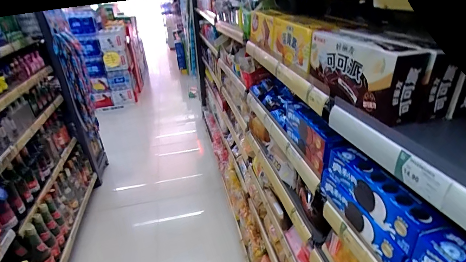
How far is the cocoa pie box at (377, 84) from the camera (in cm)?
47.8
